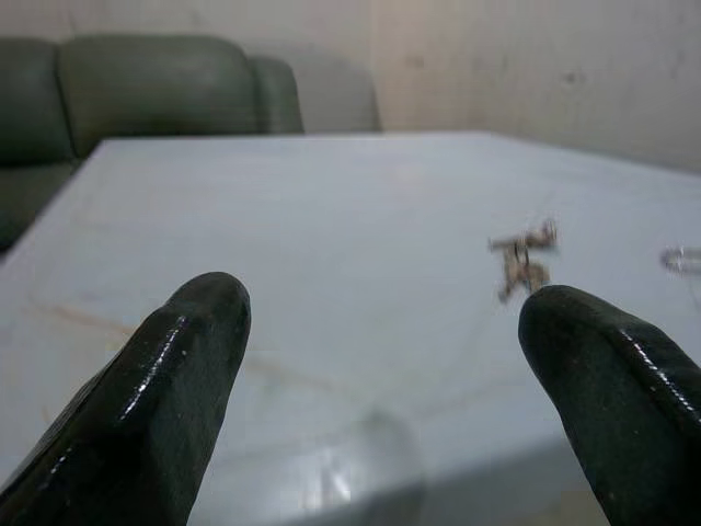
Is the surface at <405, 399> more in the foreground than the surface at <582, 308>? Write 1 for yes and 0 for no.
0
Is the surface at <608, 469> more in the foreground than the surface at <461, 284>? Write 1 for yes and 0 for no.
1
Is the surface at <643, 391> more in the foreground than the surface at <81, 340>? Write 1 for yes and 0 for no.
1
Calculate the distance from the surface at <461, 284> to the surface at <291, 389>. Tell me briefly.
It's about 13.9 centimeters.
Guess how far the surface at <291, 389> is from the lens. Tell me briefly.
It's roughly 18.8 centimeters from the lens.
I need the actual distance from the surface at <81, 340> to the surface at <582, 308>, not the on-screen one. Tell me briefly.
Just about 22.1 centimeters.
